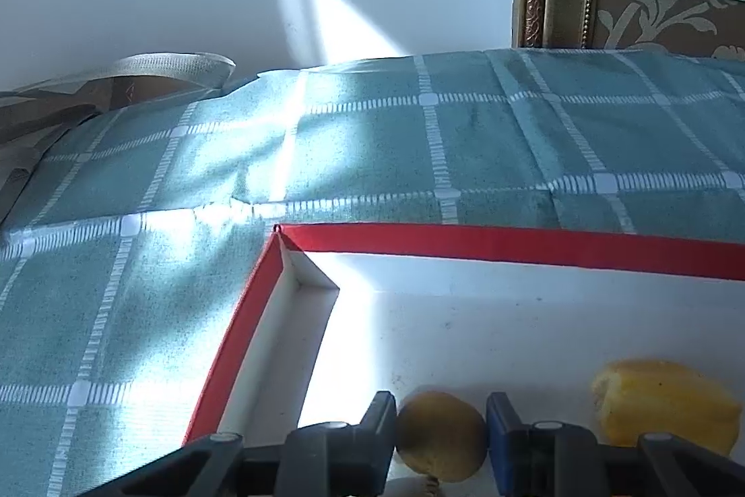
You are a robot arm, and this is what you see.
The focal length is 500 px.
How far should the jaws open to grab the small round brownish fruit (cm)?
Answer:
2.7 centimeters
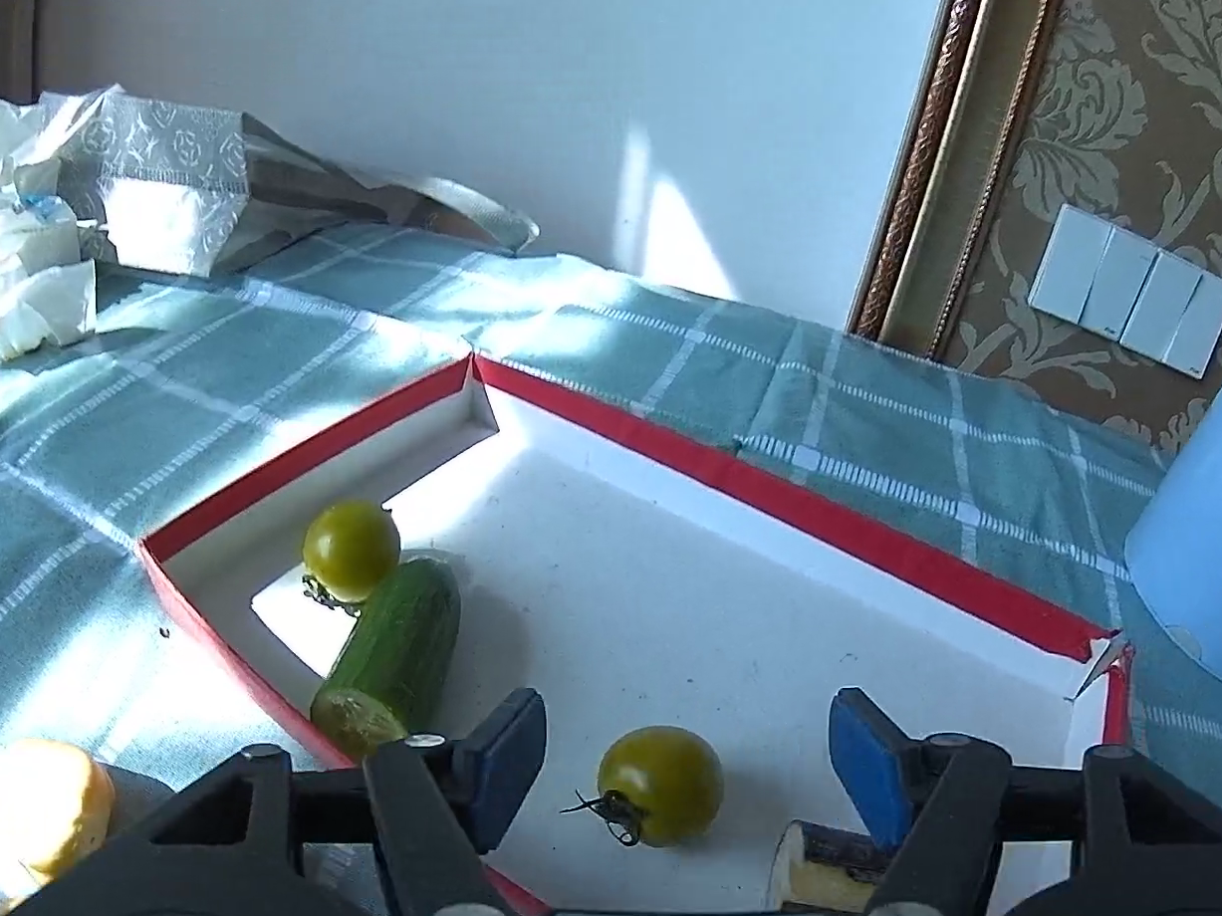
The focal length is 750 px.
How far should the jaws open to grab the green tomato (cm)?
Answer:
3.5 centimeters
